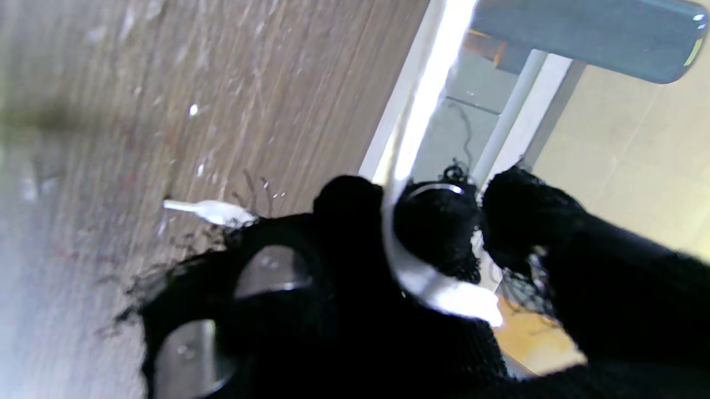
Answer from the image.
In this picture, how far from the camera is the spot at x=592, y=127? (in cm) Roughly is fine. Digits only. 37
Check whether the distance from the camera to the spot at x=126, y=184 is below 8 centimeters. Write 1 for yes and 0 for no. 0
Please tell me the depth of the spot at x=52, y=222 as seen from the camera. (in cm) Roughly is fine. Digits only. 10
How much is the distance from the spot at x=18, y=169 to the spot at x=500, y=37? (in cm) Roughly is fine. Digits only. 45
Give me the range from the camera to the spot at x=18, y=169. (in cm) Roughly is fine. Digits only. 8
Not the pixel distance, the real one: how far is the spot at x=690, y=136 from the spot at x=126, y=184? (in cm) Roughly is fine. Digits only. 54
